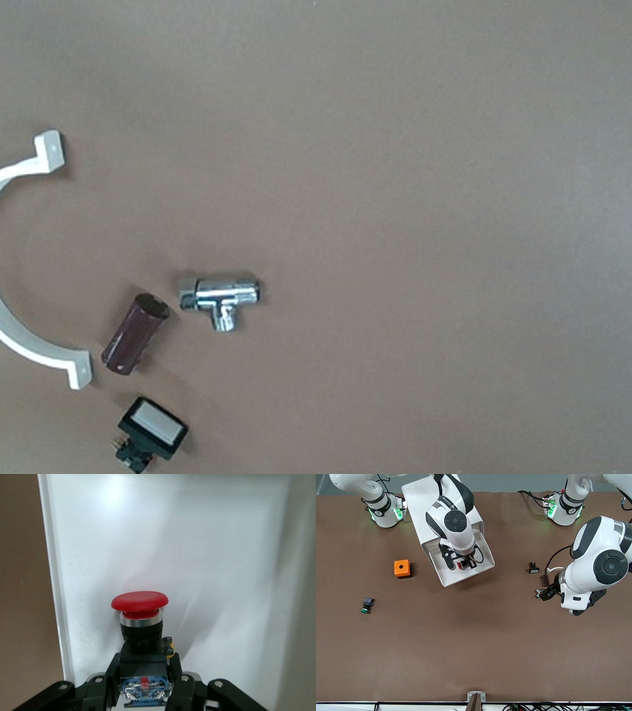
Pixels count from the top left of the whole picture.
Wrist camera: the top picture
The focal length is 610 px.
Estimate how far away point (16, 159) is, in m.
0.455
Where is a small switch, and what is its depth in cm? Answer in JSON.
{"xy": [151, 434], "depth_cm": 48.4}
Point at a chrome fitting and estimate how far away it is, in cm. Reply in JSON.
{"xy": [220, 299], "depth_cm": 44.3}
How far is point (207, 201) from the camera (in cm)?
44.0
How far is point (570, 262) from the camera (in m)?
0.410
